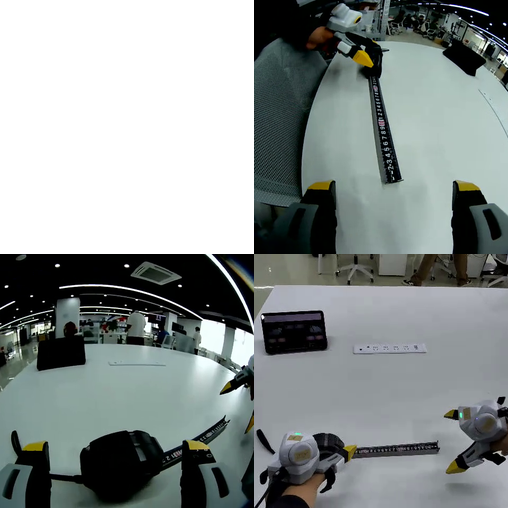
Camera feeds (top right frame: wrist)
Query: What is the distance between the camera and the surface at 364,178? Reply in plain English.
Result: 15.8cm from the camera.
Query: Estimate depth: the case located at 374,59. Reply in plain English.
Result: 24.4cm, roughly.
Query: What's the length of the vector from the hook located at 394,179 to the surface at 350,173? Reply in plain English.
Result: Somewhere around 7.0cm.
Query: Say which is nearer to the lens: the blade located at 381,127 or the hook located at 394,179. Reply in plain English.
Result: The hook is nearer.
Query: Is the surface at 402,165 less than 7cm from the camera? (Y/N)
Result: N
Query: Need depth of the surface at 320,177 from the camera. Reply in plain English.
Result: The camera is 15.3cm from the surface at 320,177.
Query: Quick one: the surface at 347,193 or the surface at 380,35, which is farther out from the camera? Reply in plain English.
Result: My answer is the surface at 380,35.
